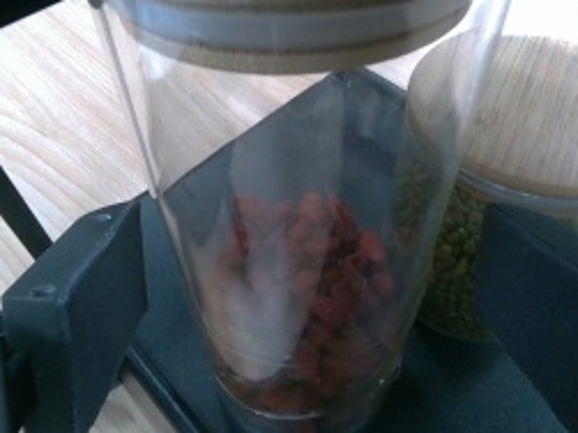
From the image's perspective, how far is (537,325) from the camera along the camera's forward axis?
0.082m

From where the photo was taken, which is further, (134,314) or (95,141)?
(95,141)

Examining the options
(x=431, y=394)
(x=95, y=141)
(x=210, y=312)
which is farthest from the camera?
(x=95, y=141)

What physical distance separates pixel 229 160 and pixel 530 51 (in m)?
0.121

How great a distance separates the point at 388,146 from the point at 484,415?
0.437ft

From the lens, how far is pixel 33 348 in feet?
0.216

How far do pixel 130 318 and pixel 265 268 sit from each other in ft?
0.087

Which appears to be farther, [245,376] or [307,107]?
[245,376]

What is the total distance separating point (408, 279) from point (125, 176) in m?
0.196

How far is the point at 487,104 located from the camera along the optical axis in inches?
5.43

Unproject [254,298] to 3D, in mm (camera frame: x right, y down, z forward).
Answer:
(-7, 16, 102)

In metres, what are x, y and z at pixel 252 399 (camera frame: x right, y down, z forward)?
(-0.011, 0.052, 0.144)

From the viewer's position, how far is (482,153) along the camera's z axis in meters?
0.127

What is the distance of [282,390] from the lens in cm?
13.3

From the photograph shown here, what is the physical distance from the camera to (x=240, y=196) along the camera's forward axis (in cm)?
7.8

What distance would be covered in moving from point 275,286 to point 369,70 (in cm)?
5.0

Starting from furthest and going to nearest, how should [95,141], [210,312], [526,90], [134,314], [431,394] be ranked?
[95,141]
[431,394]
[526,90]
[210,312]
[134,314]

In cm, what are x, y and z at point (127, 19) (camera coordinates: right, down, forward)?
(-2.0, -2.4, 6.0)

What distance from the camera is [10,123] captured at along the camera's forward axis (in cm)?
30.0

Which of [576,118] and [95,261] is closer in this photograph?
[95,261]

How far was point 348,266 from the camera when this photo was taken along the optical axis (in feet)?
0.308

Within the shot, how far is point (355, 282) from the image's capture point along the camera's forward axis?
99mm

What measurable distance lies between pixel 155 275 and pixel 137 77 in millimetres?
150
